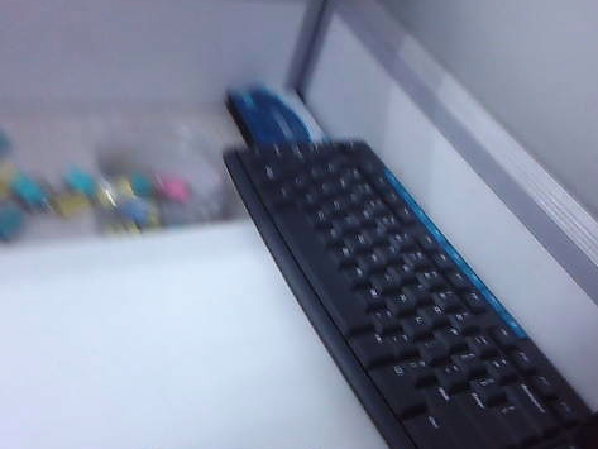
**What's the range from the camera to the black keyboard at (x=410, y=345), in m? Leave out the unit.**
0.355

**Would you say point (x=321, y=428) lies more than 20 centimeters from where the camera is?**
yep

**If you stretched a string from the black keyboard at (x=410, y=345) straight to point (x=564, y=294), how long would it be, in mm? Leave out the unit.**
113

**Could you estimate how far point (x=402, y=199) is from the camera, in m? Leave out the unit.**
0.470

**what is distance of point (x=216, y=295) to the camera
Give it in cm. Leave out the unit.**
37.9

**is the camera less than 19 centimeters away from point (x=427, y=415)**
nope

